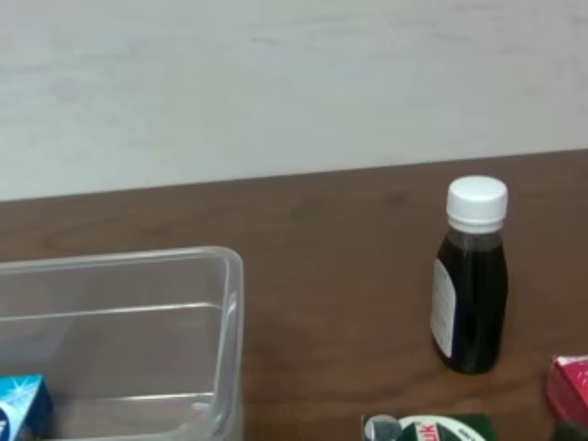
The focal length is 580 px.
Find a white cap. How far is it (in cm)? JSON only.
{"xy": [477, 192], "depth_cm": 28.9}
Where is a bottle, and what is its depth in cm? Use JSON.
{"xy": [468, 291], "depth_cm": 31.0}
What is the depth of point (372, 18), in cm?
52.4
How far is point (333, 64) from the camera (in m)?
0.546
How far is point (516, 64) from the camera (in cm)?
54.5
